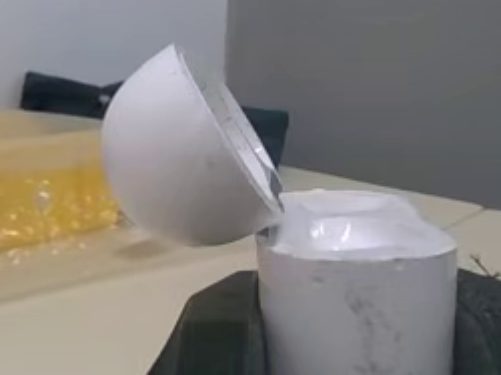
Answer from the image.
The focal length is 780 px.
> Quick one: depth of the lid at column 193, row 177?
7.9 cm
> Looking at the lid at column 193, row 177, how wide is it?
1.7 cm
